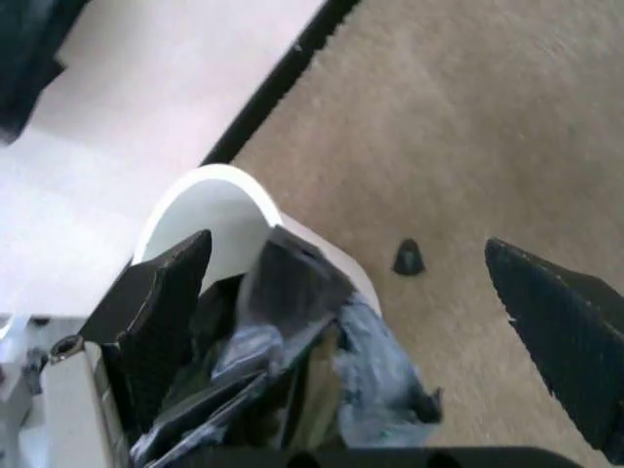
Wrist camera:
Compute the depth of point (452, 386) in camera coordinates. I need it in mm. approximately 419 mm
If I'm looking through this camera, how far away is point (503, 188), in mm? approximately 418 mm
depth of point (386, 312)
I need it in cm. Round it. approximately 48 cm
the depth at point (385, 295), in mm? approximately 486 mm
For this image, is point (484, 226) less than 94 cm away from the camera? yes
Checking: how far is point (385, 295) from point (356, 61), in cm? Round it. approximately 31 cm
